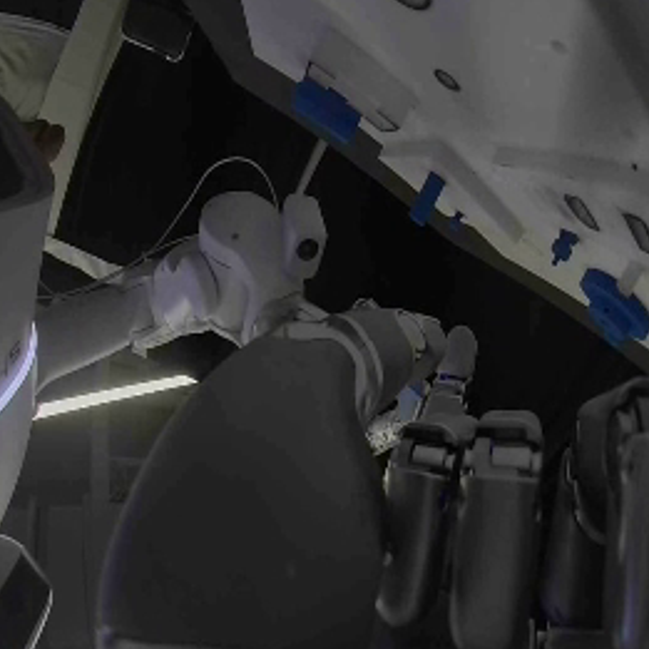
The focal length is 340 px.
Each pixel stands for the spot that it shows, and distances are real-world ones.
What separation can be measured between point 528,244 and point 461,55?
24.2 centimetres

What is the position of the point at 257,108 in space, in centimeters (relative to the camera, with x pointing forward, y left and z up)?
(123.8, 26.8, 67.9)

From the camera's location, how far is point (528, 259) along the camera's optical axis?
341mm

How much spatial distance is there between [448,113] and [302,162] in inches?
49.36

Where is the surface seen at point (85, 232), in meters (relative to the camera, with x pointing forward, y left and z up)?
(1.316, 1.069, 0.357)

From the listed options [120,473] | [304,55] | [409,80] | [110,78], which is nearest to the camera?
[409,80]

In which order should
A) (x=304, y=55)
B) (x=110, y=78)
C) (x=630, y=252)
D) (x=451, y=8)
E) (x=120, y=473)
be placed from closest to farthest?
(x=451, y=8)
(x=630, y=252)
(x=304, y=55)
(x=110, y=78)
(x=120, y=473)

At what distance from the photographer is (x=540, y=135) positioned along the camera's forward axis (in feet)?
0.37

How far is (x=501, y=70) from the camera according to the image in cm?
9.8

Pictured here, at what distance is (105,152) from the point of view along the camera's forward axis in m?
1.22

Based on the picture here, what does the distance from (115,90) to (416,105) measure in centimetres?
147.3

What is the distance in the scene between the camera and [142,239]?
1.38m

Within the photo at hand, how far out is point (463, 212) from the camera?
318 mm

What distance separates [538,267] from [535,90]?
294mm

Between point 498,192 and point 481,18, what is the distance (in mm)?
180

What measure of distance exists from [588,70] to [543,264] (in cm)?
29.0

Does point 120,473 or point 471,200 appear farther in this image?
point 120,473

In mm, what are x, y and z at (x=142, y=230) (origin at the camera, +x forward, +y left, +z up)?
(1367, 790, 344)

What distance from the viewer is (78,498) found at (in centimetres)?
177.6

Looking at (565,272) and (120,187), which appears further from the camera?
(120,187)

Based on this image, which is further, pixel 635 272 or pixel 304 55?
pixel 304 55

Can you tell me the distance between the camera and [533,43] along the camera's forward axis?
75mm

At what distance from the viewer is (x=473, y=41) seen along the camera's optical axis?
9.5cm
